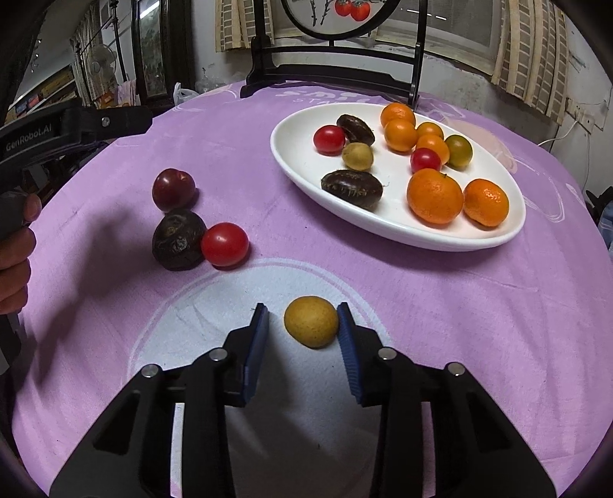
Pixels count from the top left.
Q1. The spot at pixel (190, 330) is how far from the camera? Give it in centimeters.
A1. 12.0

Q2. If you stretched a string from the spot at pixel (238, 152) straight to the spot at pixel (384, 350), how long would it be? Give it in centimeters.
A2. 23.7

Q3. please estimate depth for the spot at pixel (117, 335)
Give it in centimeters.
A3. 11.2

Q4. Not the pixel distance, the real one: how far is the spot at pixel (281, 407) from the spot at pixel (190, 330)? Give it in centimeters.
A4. 6.7

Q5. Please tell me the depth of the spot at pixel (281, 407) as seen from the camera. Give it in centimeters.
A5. 9.5

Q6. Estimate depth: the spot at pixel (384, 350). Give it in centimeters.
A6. 7.8

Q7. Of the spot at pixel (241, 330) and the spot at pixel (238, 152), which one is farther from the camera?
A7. spot at pixel (238, 152)

